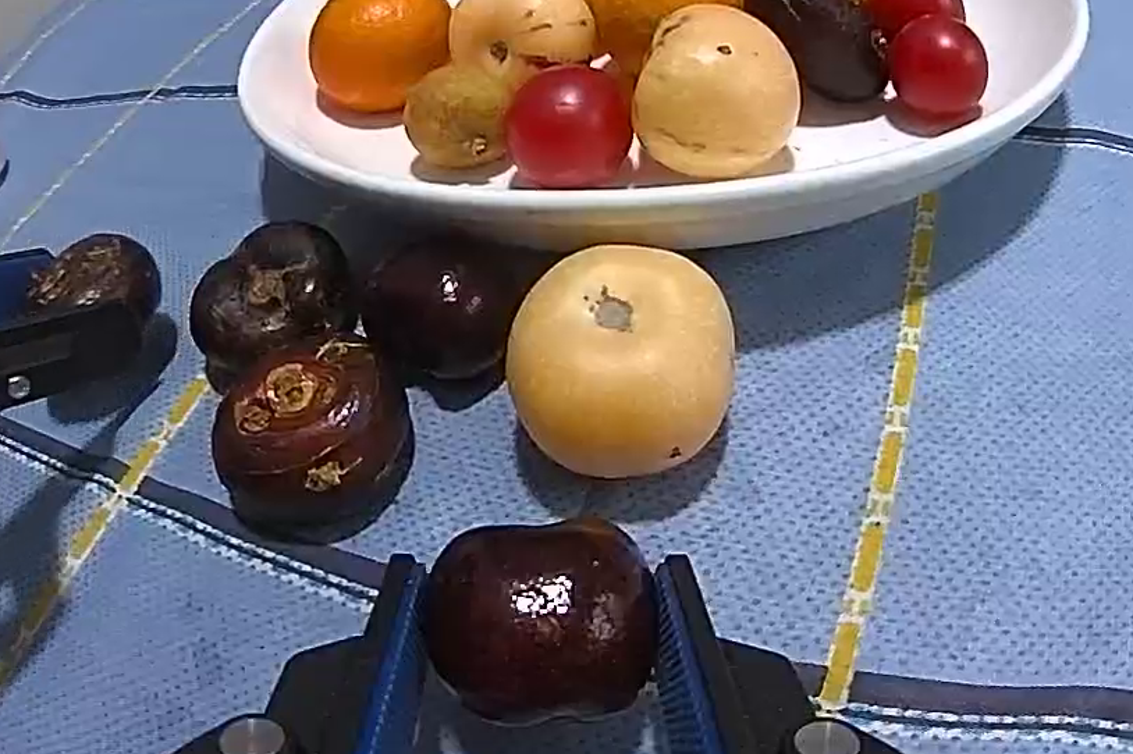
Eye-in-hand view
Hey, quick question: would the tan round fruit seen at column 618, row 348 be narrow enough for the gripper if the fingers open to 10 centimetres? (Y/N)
Y
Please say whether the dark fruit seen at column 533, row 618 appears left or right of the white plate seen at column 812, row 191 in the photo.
left
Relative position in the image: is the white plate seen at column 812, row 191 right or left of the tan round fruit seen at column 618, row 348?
right
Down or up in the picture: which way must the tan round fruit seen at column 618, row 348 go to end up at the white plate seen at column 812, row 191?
up
